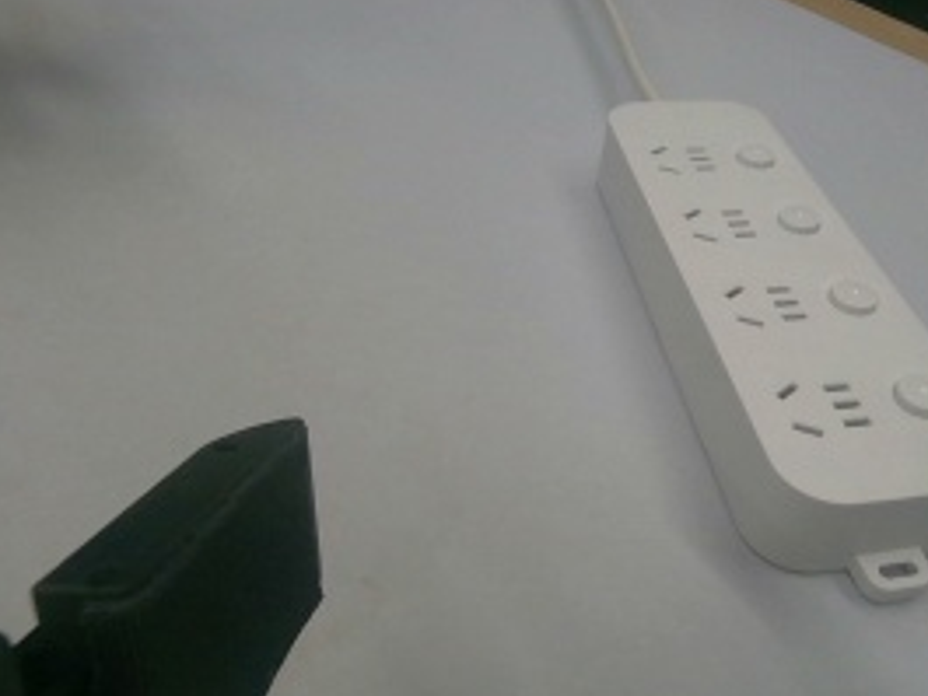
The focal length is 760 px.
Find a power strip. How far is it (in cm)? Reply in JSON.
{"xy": [831, 403], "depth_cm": 19.9}
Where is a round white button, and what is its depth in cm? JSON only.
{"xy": [919, 393], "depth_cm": 20.2}
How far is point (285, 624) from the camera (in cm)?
8.4
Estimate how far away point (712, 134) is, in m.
0.295
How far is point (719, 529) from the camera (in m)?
0.209
